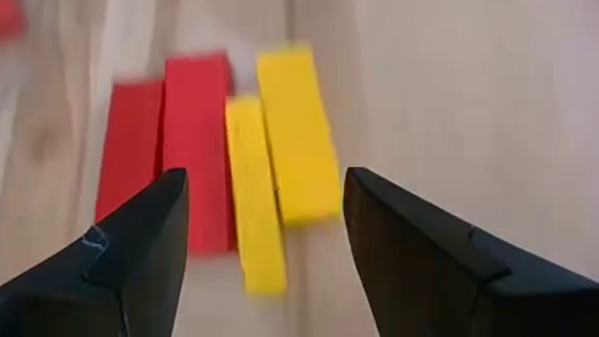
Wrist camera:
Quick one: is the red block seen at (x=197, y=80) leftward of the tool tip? Yes.
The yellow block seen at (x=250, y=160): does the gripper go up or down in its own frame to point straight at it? Down.
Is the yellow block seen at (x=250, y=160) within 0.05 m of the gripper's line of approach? Yes.
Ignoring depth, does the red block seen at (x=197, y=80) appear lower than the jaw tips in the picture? No.
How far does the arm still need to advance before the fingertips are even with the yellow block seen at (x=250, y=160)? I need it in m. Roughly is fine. 0.07 m.
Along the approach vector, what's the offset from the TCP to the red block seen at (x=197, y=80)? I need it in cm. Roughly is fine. 11 cm.
